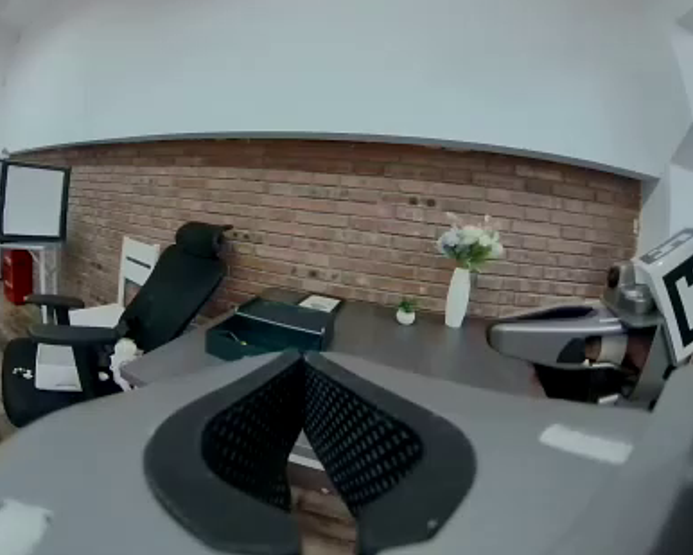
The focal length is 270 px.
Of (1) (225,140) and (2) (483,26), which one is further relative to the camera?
(1) (225,140)

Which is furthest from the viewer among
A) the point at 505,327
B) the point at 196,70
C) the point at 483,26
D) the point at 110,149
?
the point at 110,149

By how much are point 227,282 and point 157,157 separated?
0.815 m

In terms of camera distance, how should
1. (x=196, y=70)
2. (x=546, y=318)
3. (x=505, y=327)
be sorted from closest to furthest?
(x=505, y=327)
(x=546, y=318)
(x=196, y=70)

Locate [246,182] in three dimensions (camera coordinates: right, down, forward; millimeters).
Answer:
(-451, -429, 1121)

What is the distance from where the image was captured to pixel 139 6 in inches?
32.71

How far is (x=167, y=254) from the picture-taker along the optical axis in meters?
1.102

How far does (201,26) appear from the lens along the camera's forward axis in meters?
0.853

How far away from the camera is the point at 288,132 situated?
93.7cm

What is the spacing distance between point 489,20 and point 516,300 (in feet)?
3.772

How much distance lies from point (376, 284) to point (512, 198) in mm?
666

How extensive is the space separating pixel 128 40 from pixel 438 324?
2237 millimetres

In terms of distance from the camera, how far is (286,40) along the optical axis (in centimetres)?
84.8

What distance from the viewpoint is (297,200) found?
3.652 ft

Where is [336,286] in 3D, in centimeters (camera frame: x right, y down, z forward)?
(-4.1, 3.9, 116.2)

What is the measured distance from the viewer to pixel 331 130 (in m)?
0.916

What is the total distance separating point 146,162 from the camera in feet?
3.807

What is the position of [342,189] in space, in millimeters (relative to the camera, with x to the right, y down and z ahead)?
(-13, -364, 1084)

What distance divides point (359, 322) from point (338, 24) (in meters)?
1.180

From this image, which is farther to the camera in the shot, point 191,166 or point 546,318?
point 191,166

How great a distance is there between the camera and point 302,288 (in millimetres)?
1181

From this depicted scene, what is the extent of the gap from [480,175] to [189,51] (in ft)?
4.871

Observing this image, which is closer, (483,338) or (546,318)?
(546,318)
